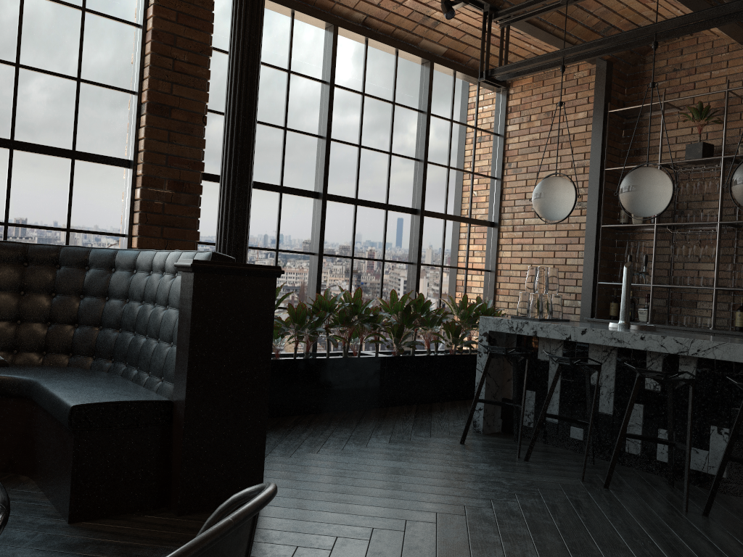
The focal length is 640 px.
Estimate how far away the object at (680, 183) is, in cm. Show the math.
Endpoints: (679, 169), (680, 193)
Physical size ≈ 22.2 cm
Size in the image = √((680 − 679)² + (193 − 169)²) = 24 px
Distance from the camera = focal length × physical size ÷ size in the image = 640 × 22.2 ÷ 24 = 592.0 cm
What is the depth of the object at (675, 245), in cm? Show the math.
Endpoints: (674, 230), (675, 256)
Physical size ≈ 23.3 cm
Size in the image = √((675 − 674)² + (256 − 230)²) = 26 px
Distance from the camera = focal length × physical size ÷ size in the image = 640 × 23.3 ÷ 26 = 573.5 cm
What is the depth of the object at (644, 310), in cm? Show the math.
Endpoints: (646, 294), (646, 323)
Physical size ≈ 27.7 cm
Size in the image = 323 − 294 = 29 px
Distance from the camera = focal length × physical size ÷ size in the image = 640 × 27.7 ÷ 29 = 611.3 cm
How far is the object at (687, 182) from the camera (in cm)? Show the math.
Endpoints: (687, 172), (687, 196)
Physical size ≈ 22.0 cm
Size in the image = 196 − 172 = 24 px
Distance from the camera = focal length × physical size ÷ size in the image = 640 × 22.0 ÷ 24 = 586.7 cm
